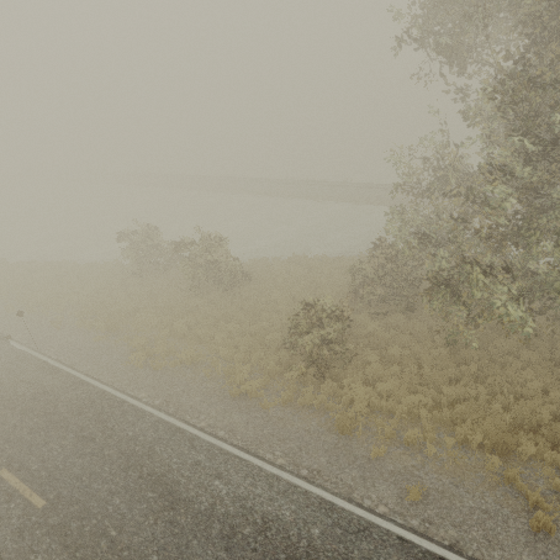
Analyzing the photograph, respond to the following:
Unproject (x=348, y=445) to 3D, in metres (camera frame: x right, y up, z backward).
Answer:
(1.91, -4.62, -10.42)

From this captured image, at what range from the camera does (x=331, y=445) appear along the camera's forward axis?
34.5 ft

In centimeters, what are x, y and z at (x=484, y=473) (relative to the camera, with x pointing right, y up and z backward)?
(511, -483, -899)

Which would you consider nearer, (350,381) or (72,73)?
(350,381)

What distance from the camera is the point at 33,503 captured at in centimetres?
982

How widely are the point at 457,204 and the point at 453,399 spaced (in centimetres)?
582

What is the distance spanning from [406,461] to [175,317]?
12.0 metres

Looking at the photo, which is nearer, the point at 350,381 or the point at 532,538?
the point at 532,538

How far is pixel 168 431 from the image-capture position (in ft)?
38.4

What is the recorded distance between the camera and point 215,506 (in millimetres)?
9019

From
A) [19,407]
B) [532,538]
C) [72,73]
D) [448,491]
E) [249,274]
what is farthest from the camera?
[72,73]

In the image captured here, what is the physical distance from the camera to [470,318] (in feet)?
37.9

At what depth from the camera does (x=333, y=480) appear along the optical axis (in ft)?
31.0

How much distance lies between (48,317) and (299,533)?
17482mm

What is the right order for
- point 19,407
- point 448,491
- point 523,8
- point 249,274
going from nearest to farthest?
1. point 448,491
2. point 523,8
3. point 19,407
4. point 249,274

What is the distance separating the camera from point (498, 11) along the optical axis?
949 cm

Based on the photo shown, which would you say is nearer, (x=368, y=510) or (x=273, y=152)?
(x=368, y=510)

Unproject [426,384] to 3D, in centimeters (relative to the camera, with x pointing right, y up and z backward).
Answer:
(492, -351, -1253)

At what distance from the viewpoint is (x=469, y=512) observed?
8.12 m

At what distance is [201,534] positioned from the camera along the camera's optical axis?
8380mm

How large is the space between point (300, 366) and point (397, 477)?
4.88 metres
